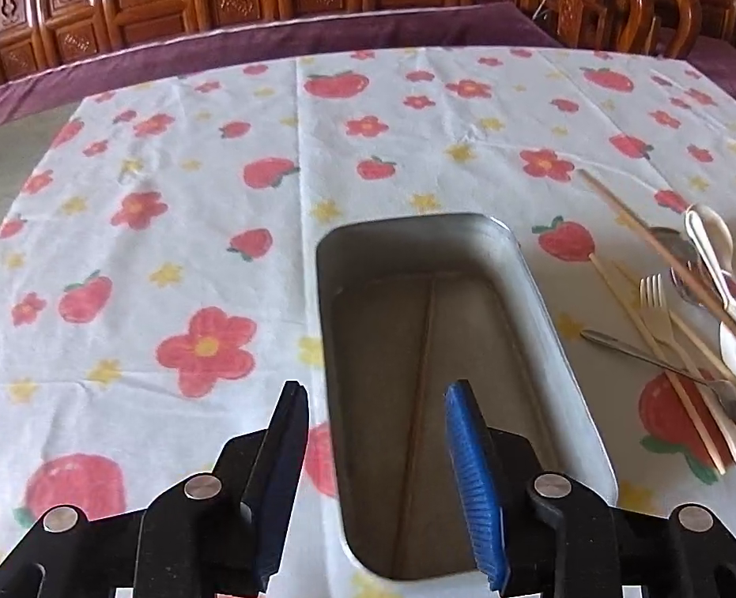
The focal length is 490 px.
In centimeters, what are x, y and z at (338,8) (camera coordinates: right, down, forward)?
(-8.1, -76.5, 111.8)

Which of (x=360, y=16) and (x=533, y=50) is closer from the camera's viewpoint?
(x=533, y=50)

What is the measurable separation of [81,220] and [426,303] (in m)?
0.337

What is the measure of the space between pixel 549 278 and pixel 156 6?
1261 mm

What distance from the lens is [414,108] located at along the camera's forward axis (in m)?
0.510

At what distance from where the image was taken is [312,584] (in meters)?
0.213

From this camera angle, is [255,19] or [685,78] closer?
[685,78]

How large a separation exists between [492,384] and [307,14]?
3.880 feet

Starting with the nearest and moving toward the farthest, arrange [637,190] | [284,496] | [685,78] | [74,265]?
1. [284,496]
2. [74,265]
3. [637,190]
4. [685,78]

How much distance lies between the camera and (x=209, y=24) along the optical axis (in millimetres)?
1105

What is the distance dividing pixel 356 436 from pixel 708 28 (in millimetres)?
1736

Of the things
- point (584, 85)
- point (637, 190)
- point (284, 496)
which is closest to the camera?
point (284, 496)

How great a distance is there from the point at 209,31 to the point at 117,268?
100.1 cm

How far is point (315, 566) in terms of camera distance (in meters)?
0.219

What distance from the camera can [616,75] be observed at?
594 mm

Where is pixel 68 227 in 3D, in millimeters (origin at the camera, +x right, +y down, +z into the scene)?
(-289, -66, 402)

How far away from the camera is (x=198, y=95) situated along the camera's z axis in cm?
56.5

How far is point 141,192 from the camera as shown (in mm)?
428

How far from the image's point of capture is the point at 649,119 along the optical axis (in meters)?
0.505

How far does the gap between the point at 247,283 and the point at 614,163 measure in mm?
374

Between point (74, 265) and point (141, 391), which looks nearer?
point (141, 391)

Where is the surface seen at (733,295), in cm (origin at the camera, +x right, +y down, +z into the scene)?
(30.1, 0.1, 32.0)

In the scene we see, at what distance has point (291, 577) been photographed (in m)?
0.215
